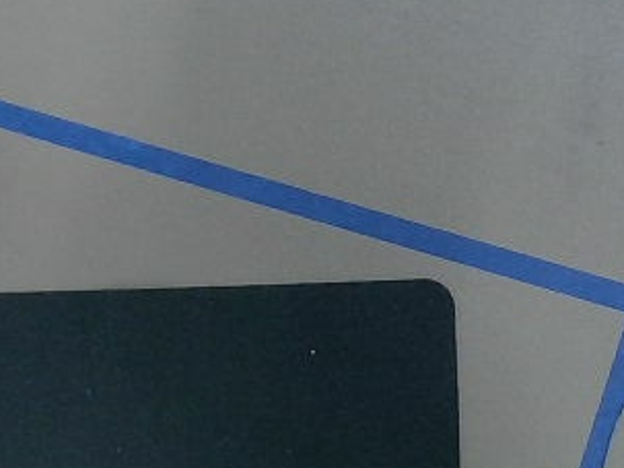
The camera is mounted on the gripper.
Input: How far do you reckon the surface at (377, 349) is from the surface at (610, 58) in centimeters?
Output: 13.6 cm.
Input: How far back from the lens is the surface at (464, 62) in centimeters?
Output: 35.1 cm.
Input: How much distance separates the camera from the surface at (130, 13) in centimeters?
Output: 37.2 cm.
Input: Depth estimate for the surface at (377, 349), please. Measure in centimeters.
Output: 35.4 cm.
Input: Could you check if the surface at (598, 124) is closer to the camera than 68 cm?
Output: Yes.
